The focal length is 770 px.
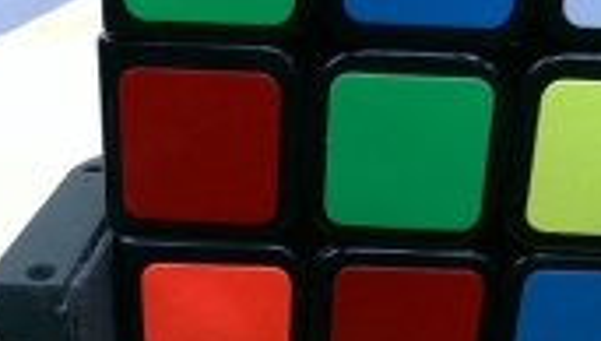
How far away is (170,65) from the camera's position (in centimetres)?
7.7

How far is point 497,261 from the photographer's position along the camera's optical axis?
0.273ft

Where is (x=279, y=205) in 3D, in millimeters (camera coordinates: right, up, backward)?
(-2, -4, -81)

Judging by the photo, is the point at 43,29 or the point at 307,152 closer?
the point at 307,152

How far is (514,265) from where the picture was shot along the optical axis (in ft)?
0.270

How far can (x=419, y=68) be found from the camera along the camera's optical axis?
0.251 ft

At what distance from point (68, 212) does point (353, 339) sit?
36 millimetres

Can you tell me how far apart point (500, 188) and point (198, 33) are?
35 millimetres

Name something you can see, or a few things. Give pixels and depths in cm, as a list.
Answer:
- cube (427, 128): 7.8 cm

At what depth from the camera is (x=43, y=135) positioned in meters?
0.388

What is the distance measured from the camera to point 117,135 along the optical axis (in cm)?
8.0

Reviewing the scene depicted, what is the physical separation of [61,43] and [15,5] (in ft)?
4.394

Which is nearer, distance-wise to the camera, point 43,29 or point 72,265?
point 72,265

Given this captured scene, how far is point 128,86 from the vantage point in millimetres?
78

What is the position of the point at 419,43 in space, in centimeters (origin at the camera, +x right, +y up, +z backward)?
(1.2, 1.3, -7.6)

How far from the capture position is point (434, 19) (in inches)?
2.98

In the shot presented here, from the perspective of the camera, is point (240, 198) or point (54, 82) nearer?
point (240, 198)

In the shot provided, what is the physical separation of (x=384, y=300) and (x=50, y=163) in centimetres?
30.9
